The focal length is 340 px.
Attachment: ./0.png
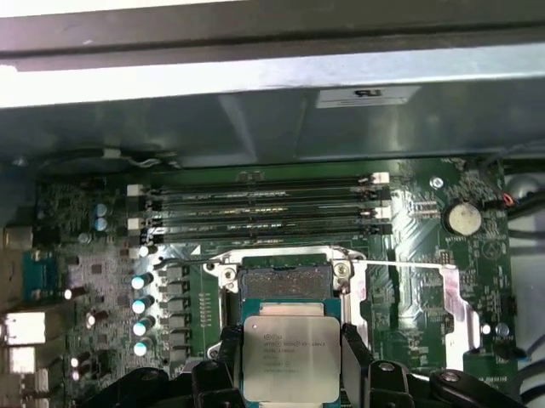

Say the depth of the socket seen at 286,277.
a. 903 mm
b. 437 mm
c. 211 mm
c
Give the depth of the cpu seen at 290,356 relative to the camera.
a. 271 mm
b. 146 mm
b
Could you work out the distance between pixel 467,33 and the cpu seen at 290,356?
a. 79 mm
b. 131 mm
b
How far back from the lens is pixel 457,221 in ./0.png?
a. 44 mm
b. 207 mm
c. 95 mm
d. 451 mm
b
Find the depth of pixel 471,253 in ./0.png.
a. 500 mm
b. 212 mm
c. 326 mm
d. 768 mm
b
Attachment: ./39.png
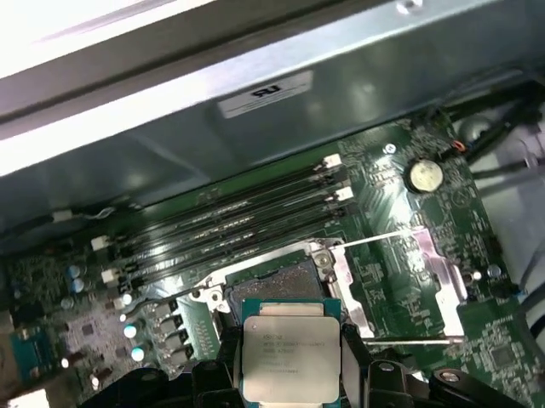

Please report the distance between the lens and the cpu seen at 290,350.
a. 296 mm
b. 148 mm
b
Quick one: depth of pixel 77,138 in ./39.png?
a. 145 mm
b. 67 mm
b
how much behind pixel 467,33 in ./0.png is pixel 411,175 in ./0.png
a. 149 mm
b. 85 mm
a
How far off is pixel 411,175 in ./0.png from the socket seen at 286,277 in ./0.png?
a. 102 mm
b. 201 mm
a
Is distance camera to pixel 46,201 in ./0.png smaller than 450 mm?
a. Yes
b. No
a
